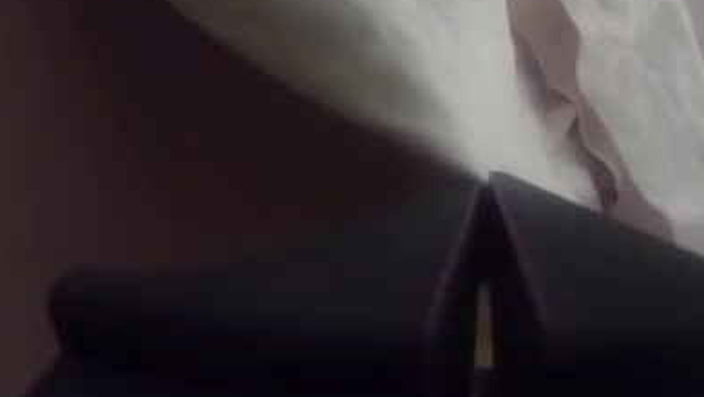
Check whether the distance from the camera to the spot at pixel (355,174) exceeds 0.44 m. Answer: No
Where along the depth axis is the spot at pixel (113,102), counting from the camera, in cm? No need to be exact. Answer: About 26 cm
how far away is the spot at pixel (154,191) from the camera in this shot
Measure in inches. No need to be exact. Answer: About 10 in
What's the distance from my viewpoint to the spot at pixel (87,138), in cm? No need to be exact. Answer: About 26 cm
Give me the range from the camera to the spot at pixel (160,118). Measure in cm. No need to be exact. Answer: About 26 cm
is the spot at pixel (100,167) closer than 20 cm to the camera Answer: No
